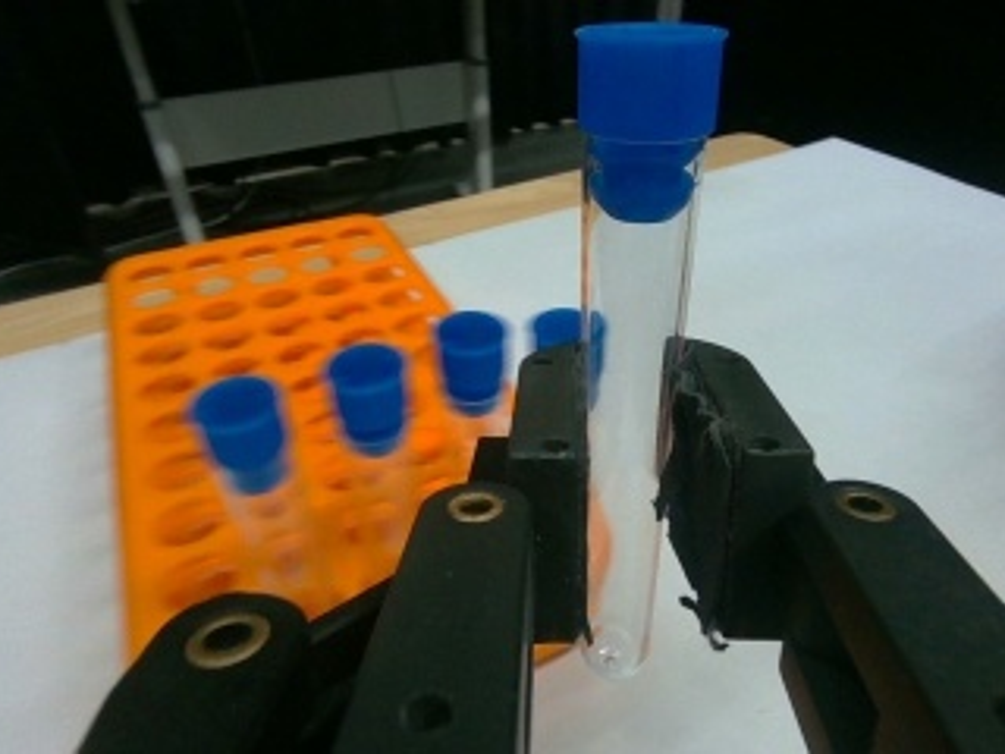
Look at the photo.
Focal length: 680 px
Question: Imagine a barrier running down the right edge of the frame. Which would be nearer to it sideways, the tube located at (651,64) or the blue cap located at (233,409)?
[A] the blue cap
[B] the tube
Answer: B

Question: Which sits closer to the frame's left border: the blue cap located at (233,409) or the tube?
[A] the tube
[B] the blue cap
Answer: B

